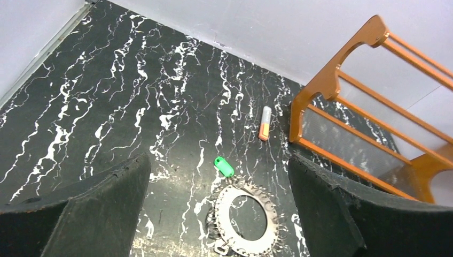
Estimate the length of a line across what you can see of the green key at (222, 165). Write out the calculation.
Physical size ≈ 4.8 cm
Edges: (216, 158), (231, 175)
Size in the image = √((231 − 216)² + (175 − 158)²) = 23 px
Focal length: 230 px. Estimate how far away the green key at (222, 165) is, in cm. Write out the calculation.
Distance = focal length × physical size ÷ size in the image = 230 × 4.8 ÷ 23 = 48.0 cm
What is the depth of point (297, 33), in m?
0.713
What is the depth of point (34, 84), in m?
0.416
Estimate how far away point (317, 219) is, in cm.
10.5
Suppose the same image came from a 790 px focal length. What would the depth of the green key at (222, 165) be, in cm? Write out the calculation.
Distance = focal length × physical size ÷ size in the image = 790 × 4.8 ÷ 23 = 164.9 cm
